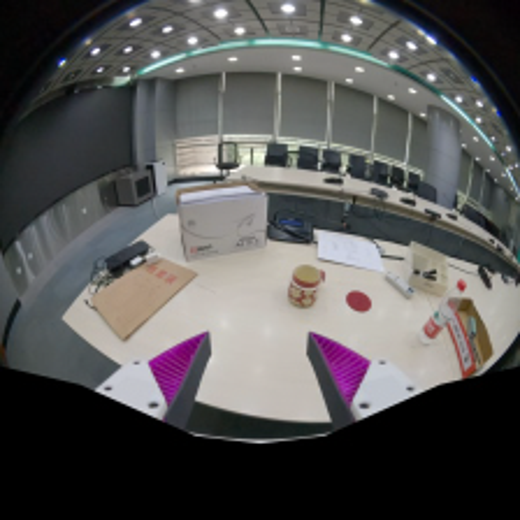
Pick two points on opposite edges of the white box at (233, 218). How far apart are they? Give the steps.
True size ≈ 30.2 cm
Endpoints: (179, 224), (265, 216)
Size in the image = sqrt((265 - 179)^2 + (224 - 216)^2) = 86 px
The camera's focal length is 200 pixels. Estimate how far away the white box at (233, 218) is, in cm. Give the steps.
Depth = focal length * true size / size in the image = 200 * 30.2 / 86 = 70.2 cm
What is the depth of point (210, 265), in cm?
69.8
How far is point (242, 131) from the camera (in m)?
4.246
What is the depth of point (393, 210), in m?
1.674
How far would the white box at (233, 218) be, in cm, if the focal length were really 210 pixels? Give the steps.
Depth = focal length * true size / size in the image = 210 * 30.2 / 86 = 73.7 cm
